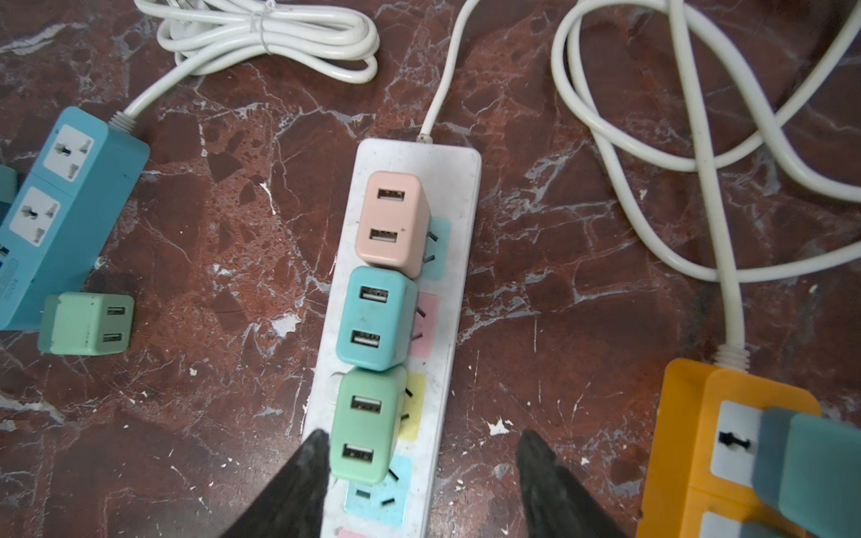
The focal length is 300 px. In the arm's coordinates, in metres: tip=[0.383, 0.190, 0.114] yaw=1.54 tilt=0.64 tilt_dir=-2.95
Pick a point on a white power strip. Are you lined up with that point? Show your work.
White power strip: at (458, 195)
Spot straight below the gripper: (437, 391)
Gap right in the image ≈ 0.014 m
Gap up in the image ≈ 0.103 m
Image right, in the arm's axes = (cos(yaw), sin(yaw)) = (cos(1.54), sin(1.54)) = (0.031, 1.000)
Image up, in the arm's axes = (-sin(yaw), cos(yaw)) = (-1.000, 0.031)
Move = gap right · image right + gap up · image up = 0.014 · (0.031, 1.000) + 0.103 · (-1.000, 0.031) = (-0.103, 0.017) m
Target = tip + move = (0.383, 0.190) + (-0.103, 0.017) = (0.280, 0.207) m
Length of the move = √((-0.103)² + 0.017²) = 0.104 m
Lined up (within 0.02 m)? 0.104 ≥ 0.02, so no
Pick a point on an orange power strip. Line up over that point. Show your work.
Orange power strip: at (685, 419)
Spot straight below the gripper: (437, 391)
Gap right in the image ≈ 0.127 m
Gap up in the image ≈ -0.012 m
Image right, in the arm's axes = (cos(yaw), sin(yaw)) = (cos(1.54), sin(1.54)) = (0.031, 1.000)
Image up, in the arm's axes = (-sin(yaw), cos(yaw)) = (-1.000, 0.031)
Move = gap right · image right + gap up · image up = 0.127 · (0.031, 1.000) + (-0.012) · (-1.000, 0.031) = (0.016, 0.127) m
Target = tip + move = (0.383, 0.190) + (0.016, 0.127) = (0.399, 0.317) m
Length of the move = √(0.016² + 0.127²) = 0.128 m
Lined up to begin with (within 0.02 m)? 0.128 ≥ 0.02, so no
